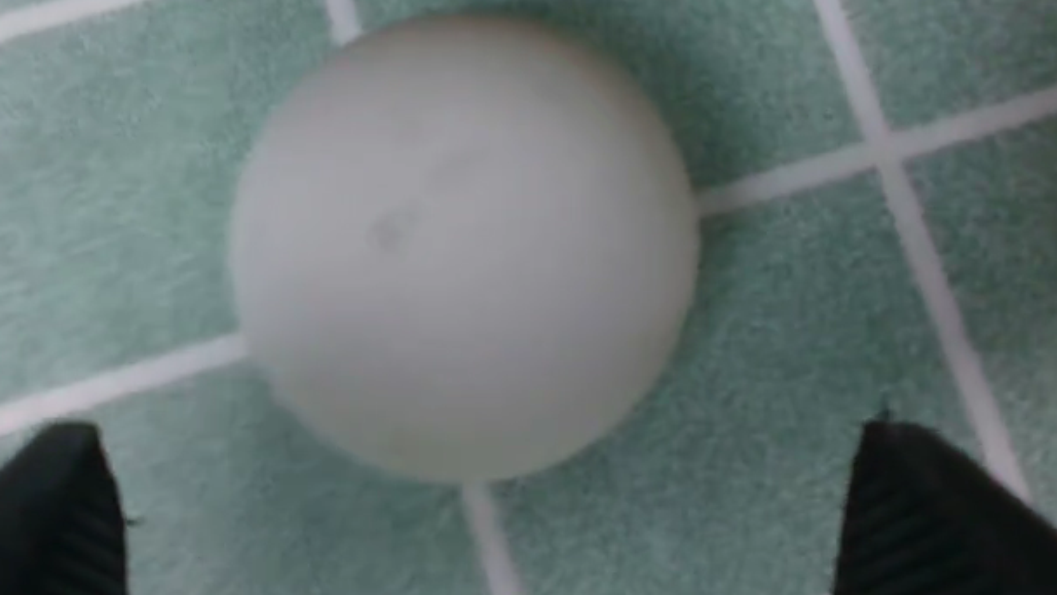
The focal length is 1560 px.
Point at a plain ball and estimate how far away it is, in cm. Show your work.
Pixel: (466, 223)
Opposite edges: (230, 249), (698, 249)
Size in pixels = 698 − 230 = 468 px
Physical size ≈ 3.8 cm
Distance from the camera = focal length × physical size ÷ size in pixels = 1560 × 3.8 ÷ 468 = 12.7 cm
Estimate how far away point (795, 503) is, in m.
0.145
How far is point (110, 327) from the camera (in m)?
0.154
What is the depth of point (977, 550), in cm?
9.4
